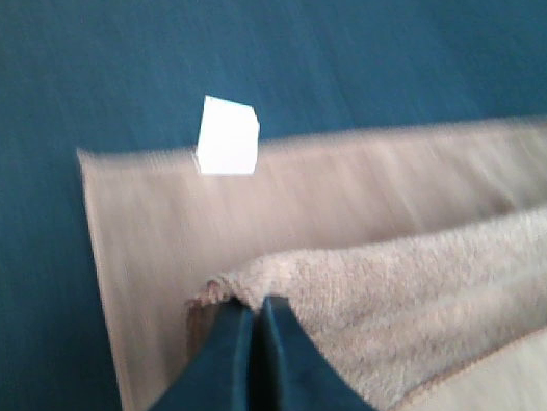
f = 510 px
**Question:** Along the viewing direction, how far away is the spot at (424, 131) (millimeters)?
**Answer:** Looks like 301 mm.

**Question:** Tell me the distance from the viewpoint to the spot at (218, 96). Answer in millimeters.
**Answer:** 270 mm from the camera.

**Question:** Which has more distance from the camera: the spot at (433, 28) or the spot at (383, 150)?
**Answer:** Probably the spot at (433, 28).

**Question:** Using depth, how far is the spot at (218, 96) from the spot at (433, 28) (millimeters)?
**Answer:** I'd say 166 mm.

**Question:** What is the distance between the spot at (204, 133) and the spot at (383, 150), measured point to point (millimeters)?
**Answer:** 101 mm

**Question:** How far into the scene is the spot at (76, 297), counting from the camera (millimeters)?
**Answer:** Depth: 207 mm.

